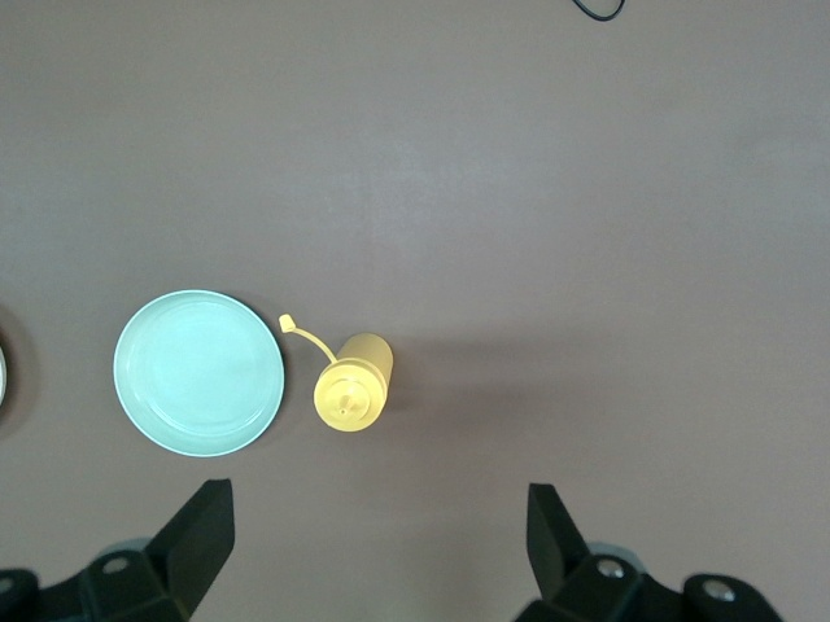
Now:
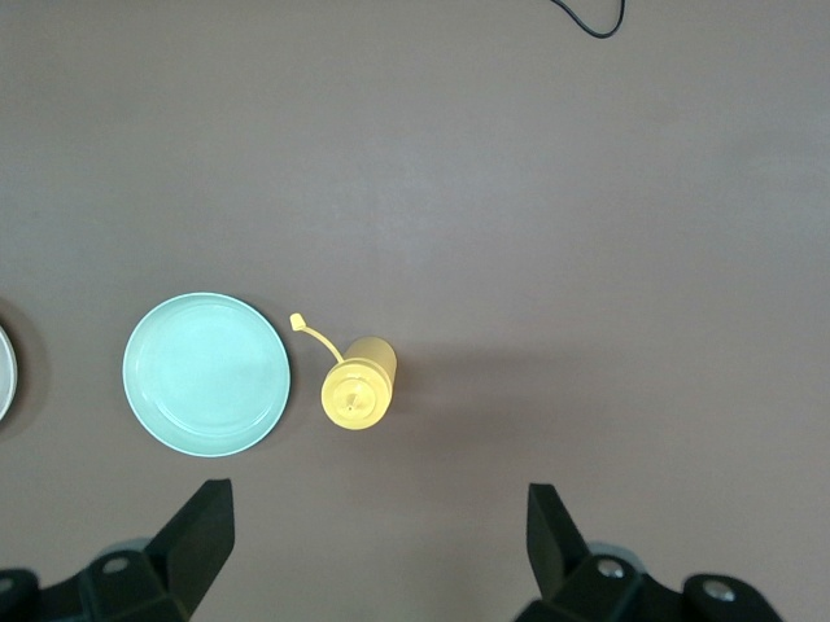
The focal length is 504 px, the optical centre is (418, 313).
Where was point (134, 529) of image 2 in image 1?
[130, 528]
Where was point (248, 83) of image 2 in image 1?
[236, 72]
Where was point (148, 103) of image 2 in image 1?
[133, 93]
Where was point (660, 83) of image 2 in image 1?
[664, 68]
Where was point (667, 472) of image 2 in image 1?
[669, 468]
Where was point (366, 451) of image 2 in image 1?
[363, 449]
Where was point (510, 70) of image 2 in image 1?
[507, 56]
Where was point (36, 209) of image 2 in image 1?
[21, 205]
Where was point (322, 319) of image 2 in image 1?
[316, 316]
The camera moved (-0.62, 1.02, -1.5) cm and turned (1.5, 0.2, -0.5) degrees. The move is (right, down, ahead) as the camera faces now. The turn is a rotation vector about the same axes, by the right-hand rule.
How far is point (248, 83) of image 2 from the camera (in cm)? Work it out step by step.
Match in image 1: (236, 72)
Lens distortion: small
Corrected for the turn = (236, 72) rotated by (-1.5, -0.2, 0.5) degrees = (238, 86)
Shift in x = 238 - 248 = -10 px
Pixels from centre = 238 - 418 = -180 px
Depth = (focal length × move right - pixels from centre × move ahead) / shift = (504 × (-0.62) - (-180) × (-1.5)) / (-10) = (-312.48 - 270) / (-10) = -582.48 / (-10) = 58.2 cm
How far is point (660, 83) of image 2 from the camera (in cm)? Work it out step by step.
Match in image 1: (664, 68)
Lens distortion: small
Corrected for the turn = (664, 68) rotated by (-1.5, -0.2, 0.5) degrees = (661, 87)
Shift in y = 87 - 83 = 4 px, too small to triangulate
Depth by eye ≈ 58.2 cm
